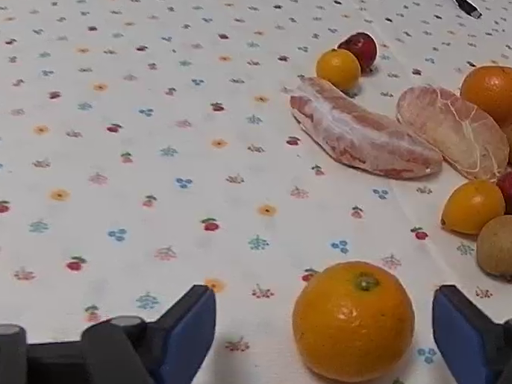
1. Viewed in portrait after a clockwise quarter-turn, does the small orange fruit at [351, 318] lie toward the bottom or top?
bottom
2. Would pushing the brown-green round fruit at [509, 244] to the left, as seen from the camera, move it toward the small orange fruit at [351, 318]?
yes
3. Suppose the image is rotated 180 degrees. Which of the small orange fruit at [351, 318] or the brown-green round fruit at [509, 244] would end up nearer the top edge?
the small orange fruit
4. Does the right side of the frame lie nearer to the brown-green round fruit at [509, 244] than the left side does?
yes
